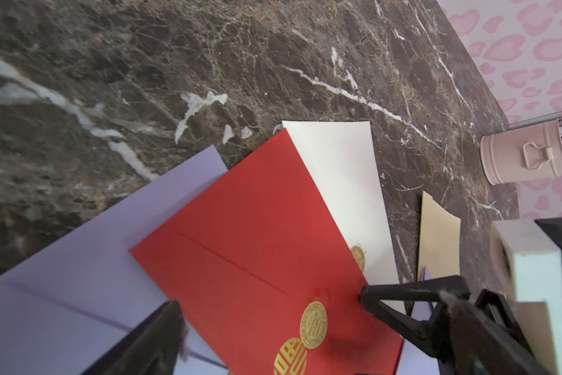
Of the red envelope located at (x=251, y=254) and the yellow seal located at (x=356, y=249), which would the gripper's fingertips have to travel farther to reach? the yellow seal
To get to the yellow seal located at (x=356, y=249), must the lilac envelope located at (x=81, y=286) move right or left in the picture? right
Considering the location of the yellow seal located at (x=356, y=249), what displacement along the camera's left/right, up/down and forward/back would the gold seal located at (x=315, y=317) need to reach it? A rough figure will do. 3 cm right, then 3 cm up, then 4 cm forward
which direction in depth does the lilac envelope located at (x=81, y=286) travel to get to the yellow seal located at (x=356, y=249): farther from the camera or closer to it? farther
